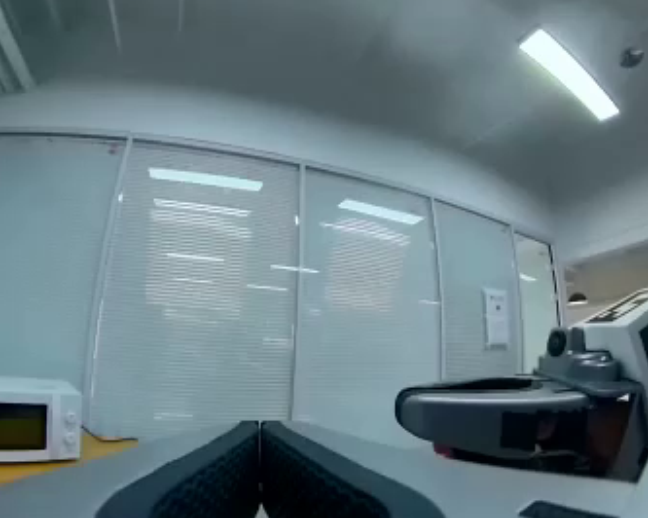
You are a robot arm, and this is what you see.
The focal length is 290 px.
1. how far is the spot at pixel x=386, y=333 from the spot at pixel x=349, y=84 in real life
1.92 metres
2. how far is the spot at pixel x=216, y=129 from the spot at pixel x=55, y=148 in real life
1.01 metres
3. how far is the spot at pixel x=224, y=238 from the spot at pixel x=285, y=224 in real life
0.37 metres
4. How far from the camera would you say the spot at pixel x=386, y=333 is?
1.83 metres
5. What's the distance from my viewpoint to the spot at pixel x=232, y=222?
1.59 metres
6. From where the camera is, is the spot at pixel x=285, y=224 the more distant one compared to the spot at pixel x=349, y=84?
No
